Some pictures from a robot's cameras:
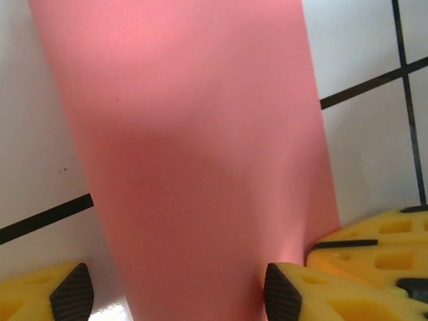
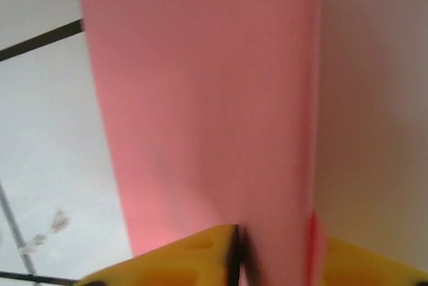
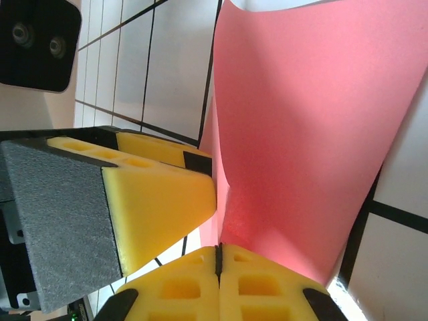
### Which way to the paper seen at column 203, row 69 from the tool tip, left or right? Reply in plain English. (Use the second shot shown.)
That's left.

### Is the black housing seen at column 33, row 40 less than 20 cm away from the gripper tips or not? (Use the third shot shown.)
yes

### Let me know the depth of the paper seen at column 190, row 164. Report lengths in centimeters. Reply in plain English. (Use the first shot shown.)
Looks like 9.8 cm.

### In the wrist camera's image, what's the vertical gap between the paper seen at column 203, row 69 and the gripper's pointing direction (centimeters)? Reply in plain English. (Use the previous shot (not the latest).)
You need 3.8 cm up.

